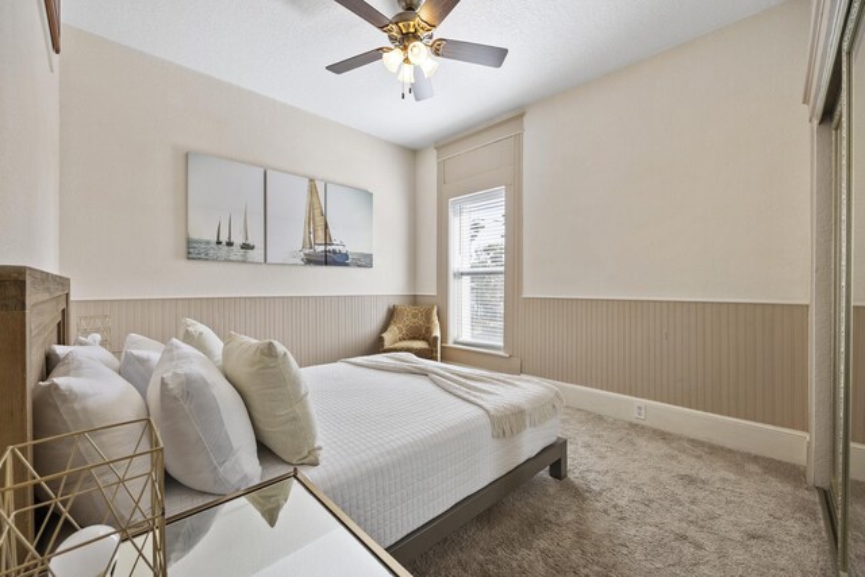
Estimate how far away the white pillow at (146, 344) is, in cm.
175.2
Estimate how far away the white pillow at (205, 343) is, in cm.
173.4
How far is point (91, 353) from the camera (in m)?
1.173
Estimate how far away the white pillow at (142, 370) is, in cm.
126.4
